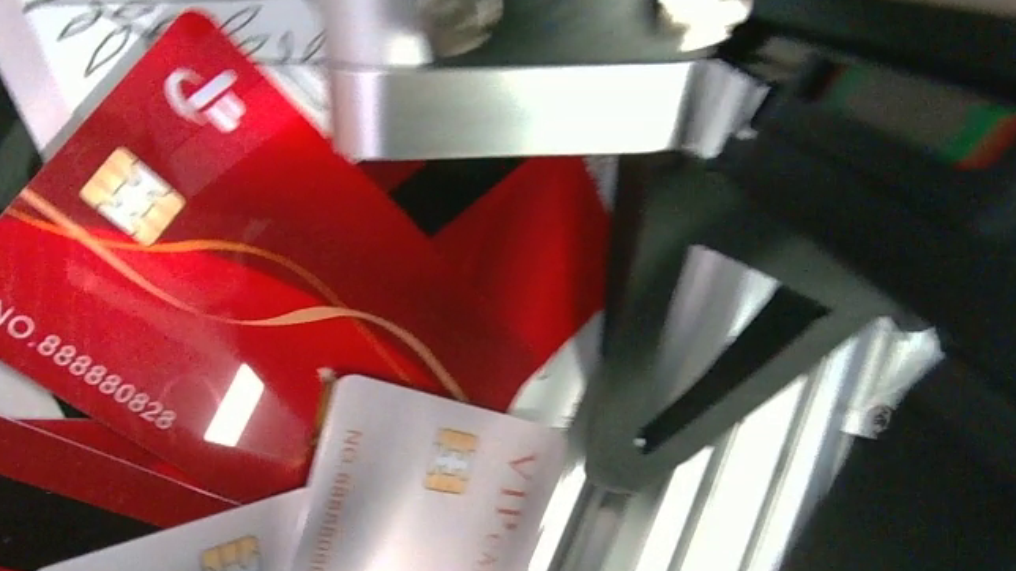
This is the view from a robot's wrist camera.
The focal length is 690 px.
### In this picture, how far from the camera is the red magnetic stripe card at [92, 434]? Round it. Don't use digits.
nine centimetres

